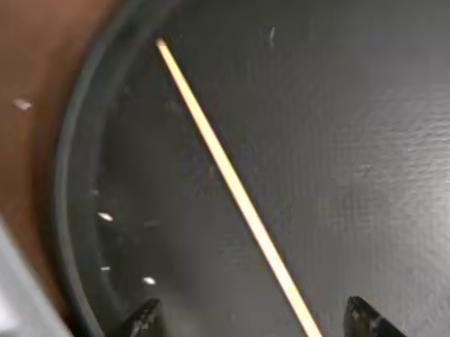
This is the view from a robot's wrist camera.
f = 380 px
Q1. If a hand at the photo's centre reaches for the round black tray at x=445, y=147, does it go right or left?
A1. right

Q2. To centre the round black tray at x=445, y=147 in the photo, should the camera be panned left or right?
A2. right

